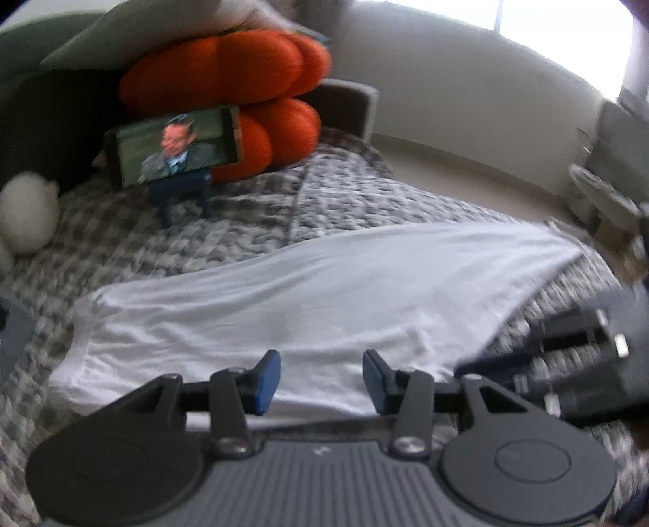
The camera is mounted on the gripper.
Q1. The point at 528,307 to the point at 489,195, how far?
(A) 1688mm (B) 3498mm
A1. A

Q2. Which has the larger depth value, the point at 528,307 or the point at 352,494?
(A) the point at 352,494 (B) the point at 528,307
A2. B

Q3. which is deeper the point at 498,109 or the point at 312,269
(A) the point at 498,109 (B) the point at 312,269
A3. A

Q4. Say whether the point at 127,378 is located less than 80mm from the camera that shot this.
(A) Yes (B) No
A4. B

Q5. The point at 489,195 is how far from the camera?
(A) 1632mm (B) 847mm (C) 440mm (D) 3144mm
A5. A

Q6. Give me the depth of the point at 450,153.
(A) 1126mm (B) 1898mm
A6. B

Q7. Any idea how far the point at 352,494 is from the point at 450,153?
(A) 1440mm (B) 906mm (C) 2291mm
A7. C

